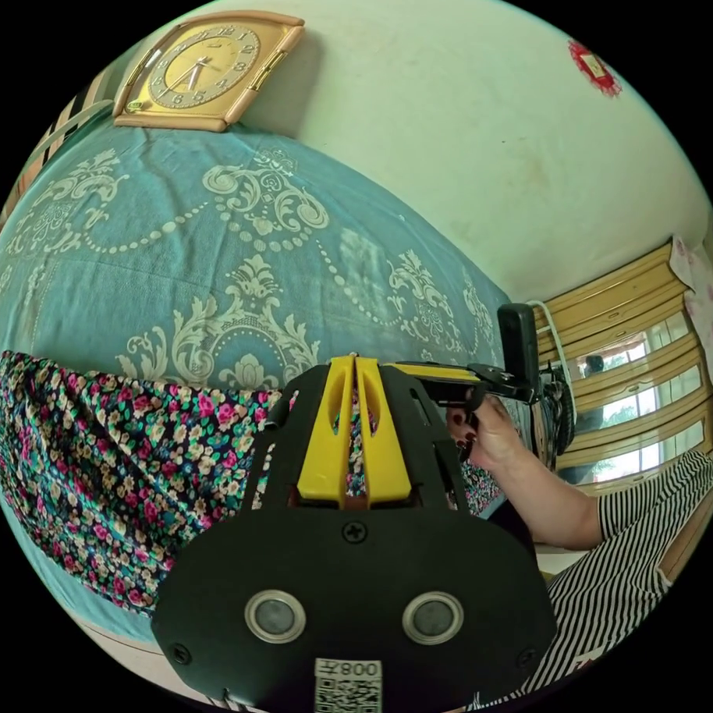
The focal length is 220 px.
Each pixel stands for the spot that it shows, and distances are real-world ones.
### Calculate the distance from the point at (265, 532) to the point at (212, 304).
It comes to 261 mm.

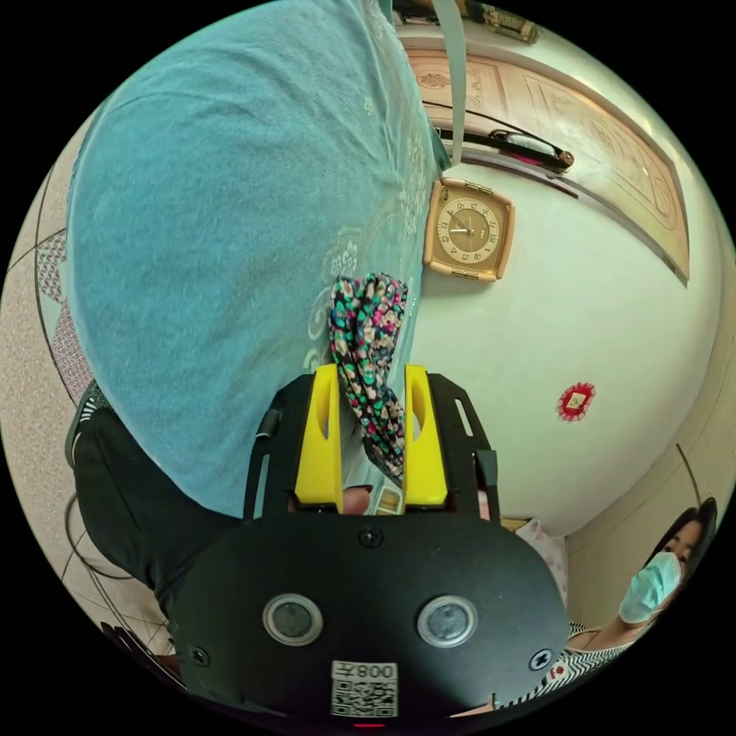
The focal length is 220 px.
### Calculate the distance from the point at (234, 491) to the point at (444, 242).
It comes to 1106 mm.

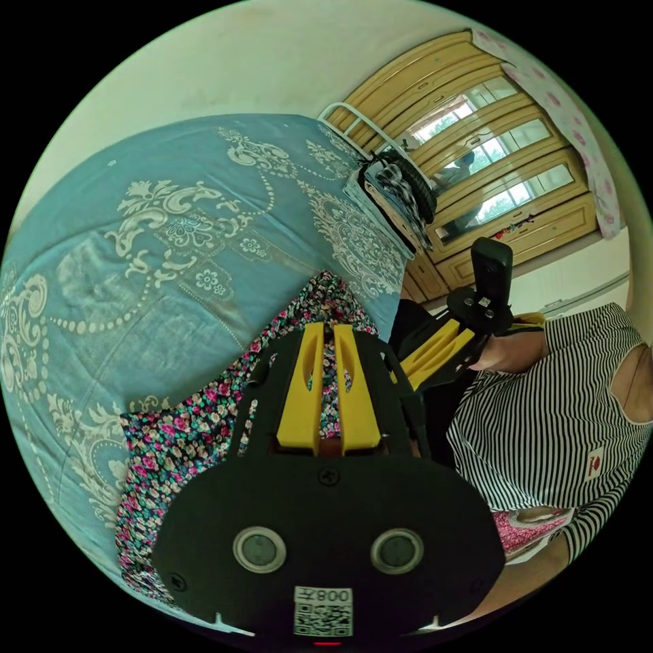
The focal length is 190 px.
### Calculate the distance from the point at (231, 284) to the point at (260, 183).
It comes to 343 mm.

